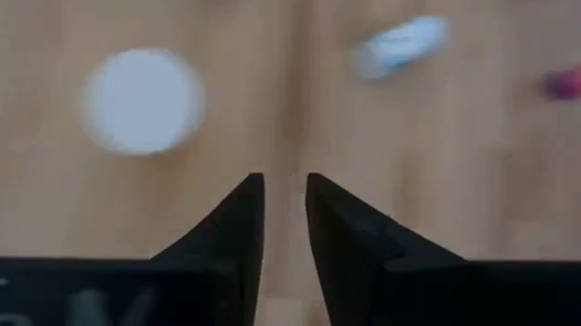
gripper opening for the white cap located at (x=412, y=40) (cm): 4
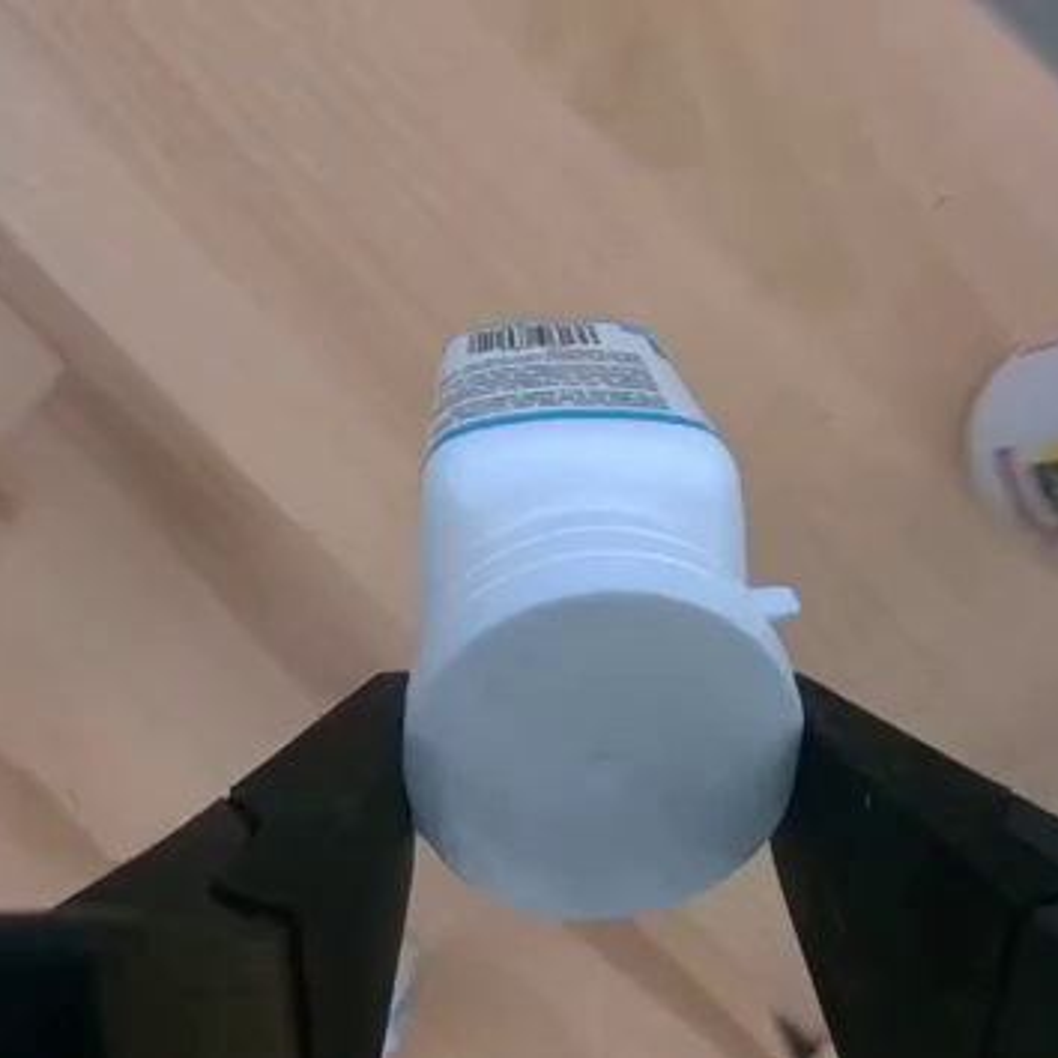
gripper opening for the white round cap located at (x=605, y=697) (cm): 4
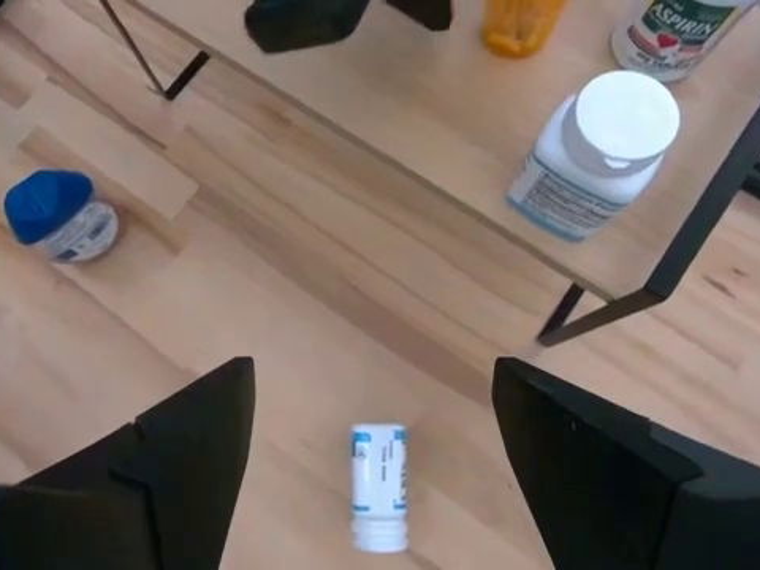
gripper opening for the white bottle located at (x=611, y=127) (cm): 5
